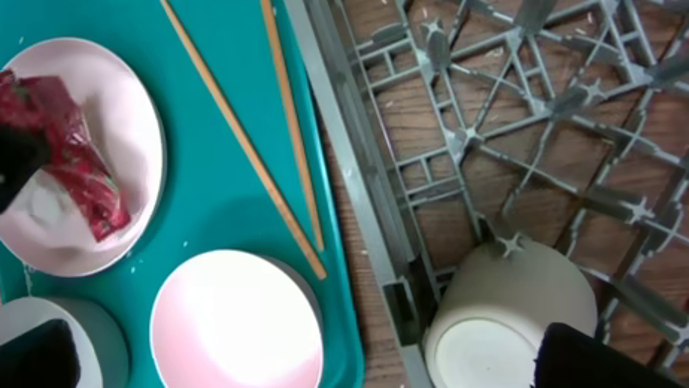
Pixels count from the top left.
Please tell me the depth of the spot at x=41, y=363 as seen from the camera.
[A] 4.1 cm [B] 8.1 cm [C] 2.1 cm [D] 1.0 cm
B
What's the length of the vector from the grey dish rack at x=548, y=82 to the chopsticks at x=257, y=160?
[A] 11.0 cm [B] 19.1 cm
B
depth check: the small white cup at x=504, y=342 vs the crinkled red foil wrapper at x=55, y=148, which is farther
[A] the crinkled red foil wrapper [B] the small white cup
A
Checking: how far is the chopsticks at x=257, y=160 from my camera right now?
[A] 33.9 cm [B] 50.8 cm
A
